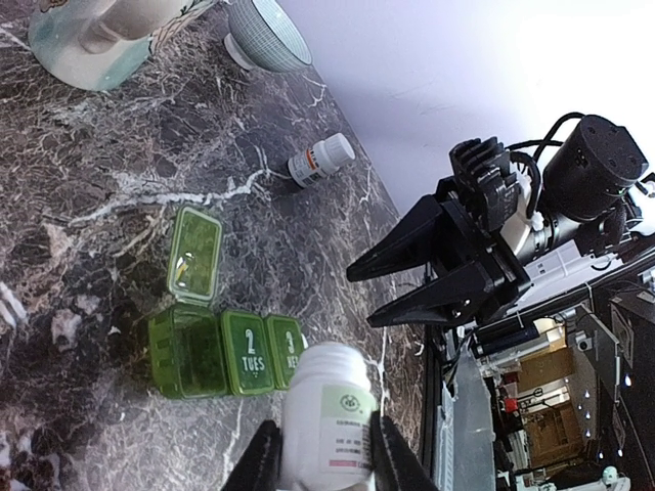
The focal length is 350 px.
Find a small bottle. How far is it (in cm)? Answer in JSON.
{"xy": [331, 153], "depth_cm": 31.1}
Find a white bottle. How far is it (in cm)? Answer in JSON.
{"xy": [331, 403], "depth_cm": 8.5}
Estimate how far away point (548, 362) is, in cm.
408.1
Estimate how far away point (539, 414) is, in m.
3.822
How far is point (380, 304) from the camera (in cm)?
40.0
